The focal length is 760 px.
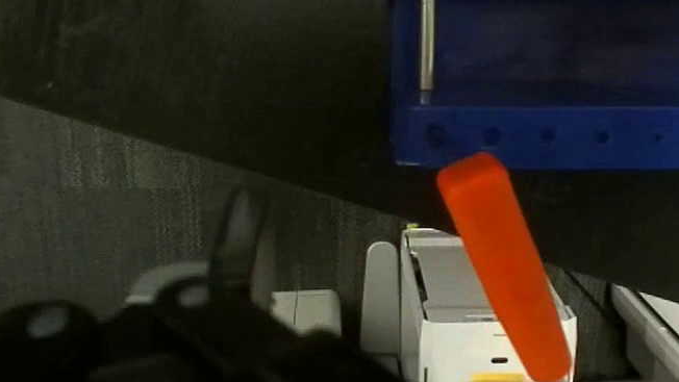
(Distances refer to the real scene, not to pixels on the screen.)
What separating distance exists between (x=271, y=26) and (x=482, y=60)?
3.93 inches

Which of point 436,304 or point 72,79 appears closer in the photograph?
point 72,79

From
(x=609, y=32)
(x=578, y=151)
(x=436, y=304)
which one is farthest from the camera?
(x=436, y=304)

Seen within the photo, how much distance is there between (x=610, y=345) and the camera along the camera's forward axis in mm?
1565

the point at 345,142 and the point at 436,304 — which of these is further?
the point at 436,304

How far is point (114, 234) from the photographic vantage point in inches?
51.47

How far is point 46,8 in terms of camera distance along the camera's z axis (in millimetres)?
353

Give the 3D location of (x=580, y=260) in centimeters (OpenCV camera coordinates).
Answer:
(12.3, 3.6, 38.5)

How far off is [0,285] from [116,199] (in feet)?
0.880

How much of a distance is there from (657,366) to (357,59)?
1297 mm

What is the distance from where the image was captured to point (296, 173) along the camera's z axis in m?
0.375

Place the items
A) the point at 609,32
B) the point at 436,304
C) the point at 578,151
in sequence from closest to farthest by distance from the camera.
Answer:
the point at 578,151 < the point at 609,32 < the point at 436,304

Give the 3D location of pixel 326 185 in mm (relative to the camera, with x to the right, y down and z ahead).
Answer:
(-6, -3, 376)

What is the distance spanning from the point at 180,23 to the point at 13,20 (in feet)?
0.254

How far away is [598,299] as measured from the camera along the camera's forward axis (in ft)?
5.022

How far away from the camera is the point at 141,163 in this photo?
126.4cm

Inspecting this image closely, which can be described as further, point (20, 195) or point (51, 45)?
point (20, 195)

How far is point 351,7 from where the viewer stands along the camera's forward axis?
1.147ft

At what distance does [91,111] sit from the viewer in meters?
0.368

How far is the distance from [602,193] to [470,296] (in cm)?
82.0

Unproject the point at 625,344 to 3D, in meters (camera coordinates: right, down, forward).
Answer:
(0.591, 0.316, 1.561)

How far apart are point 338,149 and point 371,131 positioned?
1.8 centimetres

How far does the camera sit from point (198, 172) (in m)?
1.267
